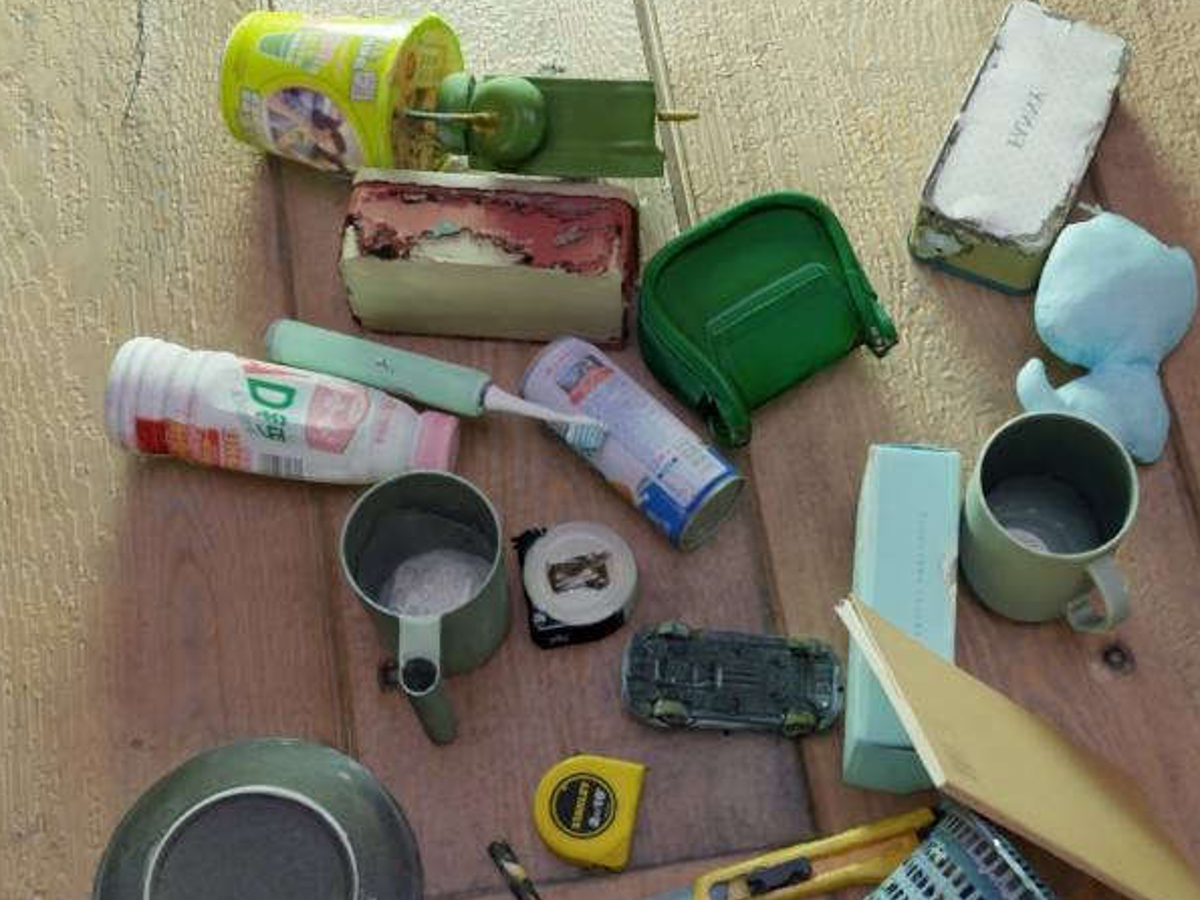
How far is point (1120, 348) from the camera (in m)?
1.025
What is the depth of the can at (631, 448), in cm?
104.8
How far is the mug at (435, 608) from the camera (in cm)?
98.7
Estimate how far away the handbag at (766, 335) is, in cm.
106.5
